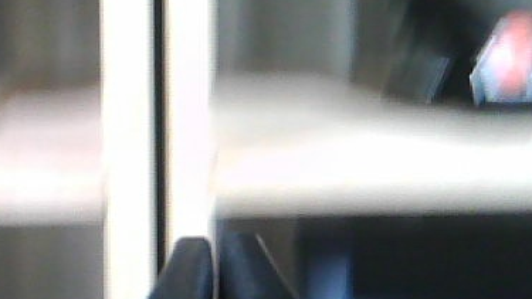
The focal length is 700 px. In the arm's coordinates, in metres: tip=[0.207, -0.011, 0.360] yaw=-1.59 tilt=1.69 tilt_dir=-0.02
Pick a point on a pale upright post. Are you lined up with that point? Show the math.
Pale upright post: pixel (132, 12)
Going straight down, the gripper lands at: (214, 282)
Gap right in the image ≈ -0.028 m
Gap up in the image ≈ 0.166 m
Image right, in the arm's axes = (cos(yaw), sin(yaw)) = (cos(-1.59), sin(-1.59)) = (-0.019, -1.000)
Image up, in the arm's axes = (-sin(yaw), cos(yaw)) = (1.000, -0.019)
Move = gap right * image right + gap up * image up = -0.028 * (-0.019, -1.000) + 0.166 * (1.000, -0.019) = (0.167, 0.025) m
Goal = tip + move = (0.207, -0.011) + (0.167, 0.025) = (0.374, 0.014) m
Distance to move = sqrt(0.167^2 + 0.025^2) = 0.169 m
Lined up (within 0.02 m)? 0.169 >= 0.02, so no
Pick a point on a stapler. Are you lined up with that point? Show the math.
Stapler: pixel (494, 65)
Going straight down, the gripper lands at: (214, 282)
Gap right in the image ≈ 0.150 m
Gap up in the image ≈ 0.246 m
Image right, in the arm's axes = (cos(yaw), sin(yaw)) = (cos(-1.59), sin(-1.59)) = (-0.019, -1.000)
Image up, in the arm's axes = (-sin(yaw), cos(yaw)) = (1.000, -0.019)
Move = gap right * image right + gap up * image up = 0.150 * (-0.019, -1.000) + 0.246 * (1.000, -0.019) = (0.243, -0.155) m
Goal = tip + move = (0.207, -0.011) + (0.243, -0.155) = (0.450, -0.166) m
Distance to move = sqrt(0.243^2 + (-0.155)^2) = 0.288 m
Lined up (within 0.02 m)? 0.288 >= 0.02, so no
